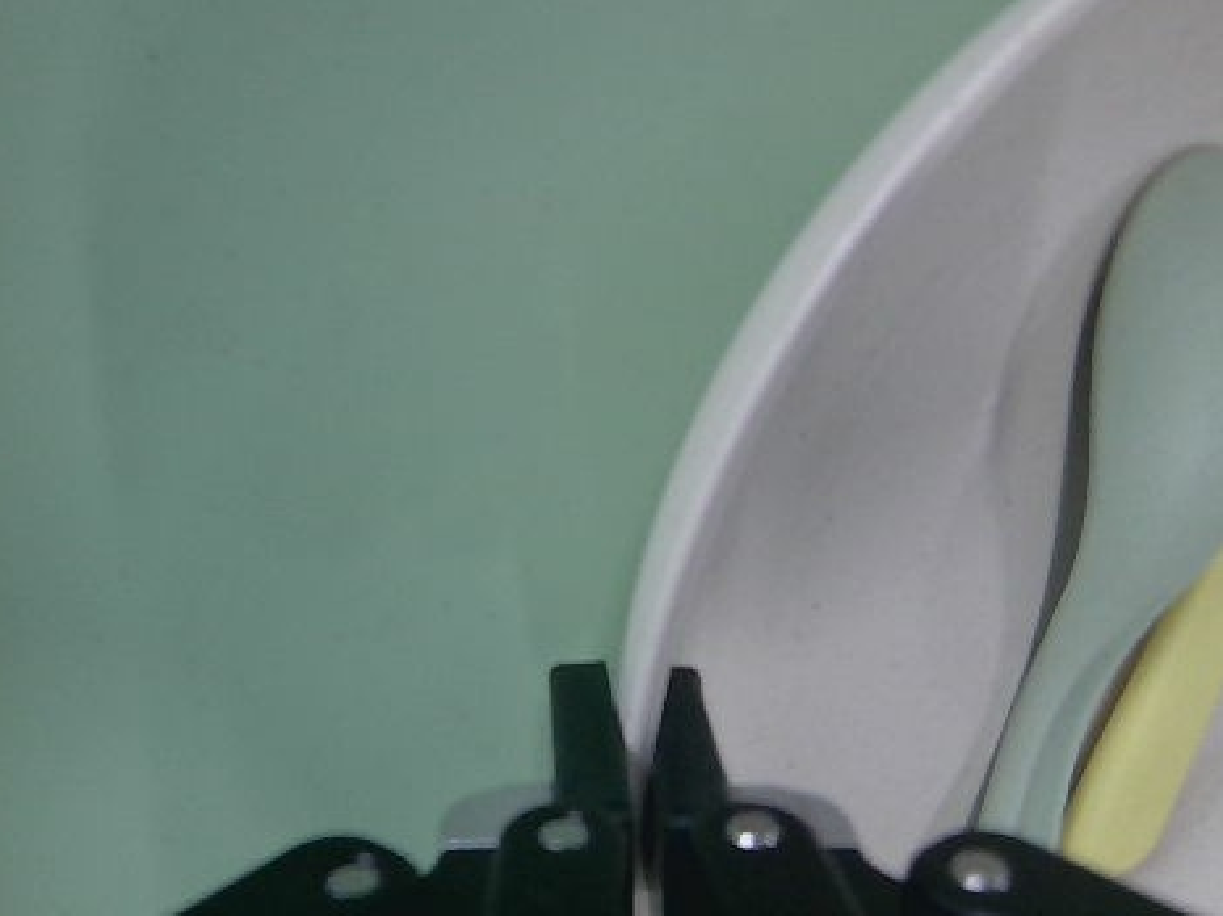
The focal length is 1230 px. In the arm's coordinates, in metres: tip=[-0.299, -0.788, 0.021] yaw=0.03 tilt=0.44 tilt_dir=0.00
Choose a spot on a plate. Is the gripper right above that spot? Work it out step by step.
Plate: at (851, 565)
Going straight down, the gripper lands at: (568, 697)
Gap right in the picture ≈ 0.037 m
Gap up in the picture ≈ 0.018 m
Picture right, in the arm's axes = (cos(yaw), sin(yaw)) = (cos(0.03), sin(0.03)) = (1.000, 0.030)
Picture up, in the arm's axes = (-sin(yaw), cos(yaw)) = (-0.030, 1.000)
Move = gap right × picture right + gap up × picture up = 0.037 × (1.000, 0.030) + 0.018 × (-0.030, 1.000) = (0.036, 0.019) m
Goal = tip + move = (-0.299, -0.788) + (0.036, 0.019) = (-0.263, -0.769) m
Distance to move = √(0.036² + 0.019²) = 0.041 m
Lined up (within 0.02 m)? 0.041 ≥ 0.02, so no
